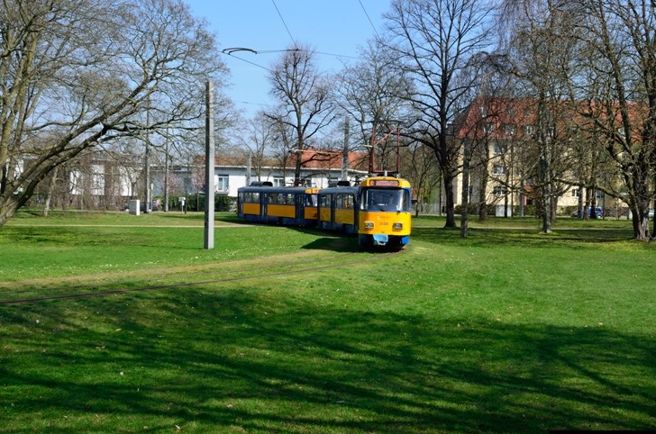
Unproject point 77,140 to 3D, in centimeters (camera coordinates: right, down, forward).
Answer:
(-1474, -453, 4257)

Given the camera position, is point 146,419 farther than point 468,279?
No

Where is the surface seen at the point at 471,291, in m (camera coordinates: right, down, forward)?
(3.94, 2.04, 19.93)

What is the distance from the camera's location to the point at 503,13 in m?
40.2

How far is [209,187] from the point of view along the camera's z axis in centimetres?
3031

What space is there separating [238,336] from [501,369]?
4345 millimetres

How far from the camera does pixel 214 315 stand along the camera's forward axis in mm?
13871

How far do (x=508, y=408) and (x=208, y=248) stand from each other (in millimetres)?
23676

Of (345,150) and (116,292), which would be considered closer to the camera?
(116,292)

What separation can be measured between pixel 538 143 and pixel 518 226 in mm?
20520

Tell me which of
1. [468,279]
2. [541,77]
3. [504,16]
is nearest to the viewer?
[468,279]

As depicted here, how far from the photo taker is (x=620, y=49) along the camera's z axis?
3350cm

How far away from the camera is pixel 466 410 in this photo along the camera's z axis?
27.2ft

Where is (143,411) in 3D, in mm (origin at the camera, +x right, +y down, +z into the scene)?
(-1957, 2062, 7713)

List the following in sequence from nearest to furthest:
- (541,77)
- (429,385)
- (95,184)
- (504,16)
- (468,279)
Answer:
(429,385) < (468,279) < (541,77) < (504,16) < (95,184)

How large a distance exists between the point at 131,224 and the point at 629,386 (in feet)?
152

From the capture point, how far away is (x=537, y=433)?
7501 mm

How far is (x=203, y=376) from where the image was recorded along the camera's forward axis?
9.29m

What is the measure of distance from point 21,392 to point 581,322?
11.4 m

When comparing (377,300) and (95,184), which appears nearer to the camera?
(377,300)

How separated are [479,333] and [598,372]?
3.22 metres

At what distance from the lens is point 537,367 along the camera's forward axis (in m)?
10.8

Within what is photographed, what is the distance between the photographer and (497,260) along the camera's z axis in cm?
2910
